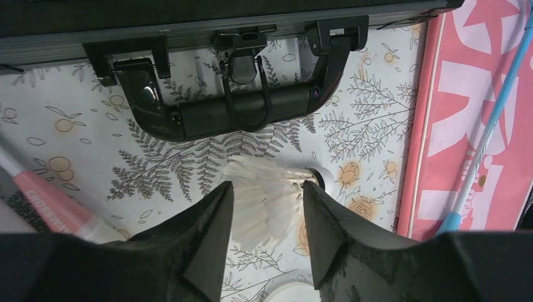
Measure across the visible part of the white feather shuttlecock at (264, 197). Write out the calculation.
Physical size ≈ 7.2 cm
Endpoints: (250, 250), (274, 162)
Apparent size = √((274 − 250)² + (250 − 162)²) = 91 px
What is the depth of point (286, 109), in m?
0.187
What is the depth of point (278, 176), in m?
0.189
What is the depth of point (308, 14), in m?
0.152
